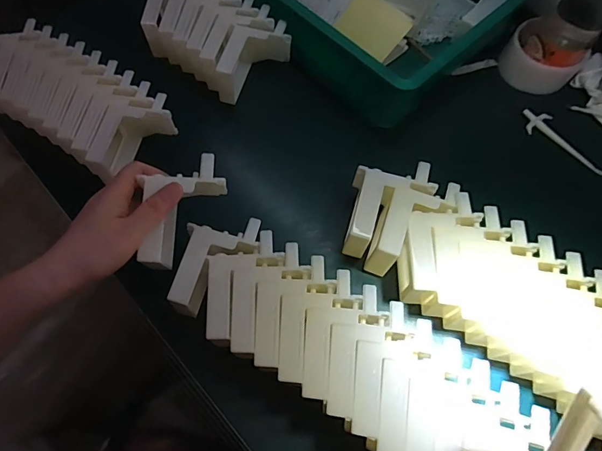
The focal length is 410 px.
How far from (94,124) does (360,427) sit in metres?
0.393

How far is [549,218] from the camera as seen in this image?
0.544 metres

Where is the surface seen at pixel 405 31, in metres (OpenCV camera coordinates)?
(0.120, -0.231, 0.510)

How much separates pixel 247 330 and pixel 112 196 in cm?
16.2

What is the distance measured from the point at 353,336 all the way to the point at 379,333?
0.072 ft

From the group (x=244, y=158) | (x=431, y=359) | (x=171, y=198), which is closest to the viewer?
(x=171, y=198)

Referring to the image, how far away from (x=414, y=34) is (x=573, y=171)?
0.838ft

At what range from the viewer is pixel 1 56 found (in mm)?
450

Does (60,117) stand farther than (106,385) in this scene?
No

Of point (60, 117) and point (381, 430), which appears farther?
point (60, 117)

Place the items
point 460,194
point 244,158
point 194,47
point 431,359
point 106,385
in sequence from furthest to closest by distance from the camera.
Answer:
point 106,385 → point 244,158 → point 194,47 → point 460,194 → point 431,359

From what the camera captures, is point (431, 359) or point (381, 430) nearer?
point (381, 430)

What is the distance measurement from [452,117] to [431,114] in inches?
1.07

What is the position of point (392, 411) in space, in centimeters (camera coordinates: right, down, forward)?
(6.9, 14.7, 34.1)

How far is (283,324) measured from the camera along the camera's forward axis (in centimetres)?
36.0

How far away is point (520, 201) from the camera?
555 millimetres

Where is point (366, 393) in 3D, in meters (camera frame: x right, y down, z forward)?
(0.050, 0.135, 0.344)

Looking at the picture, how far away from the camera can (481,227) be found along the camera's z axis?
0.416m

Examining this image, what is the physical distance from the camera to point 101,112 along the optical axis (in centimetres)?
43.1

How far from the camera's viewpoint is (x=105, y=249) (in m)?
0.307

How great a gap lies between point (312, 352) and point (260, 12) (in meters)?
0.400

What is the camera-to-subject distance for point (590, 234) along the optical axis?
1.749 ft

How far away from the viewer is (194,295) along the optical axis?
0.367 metres
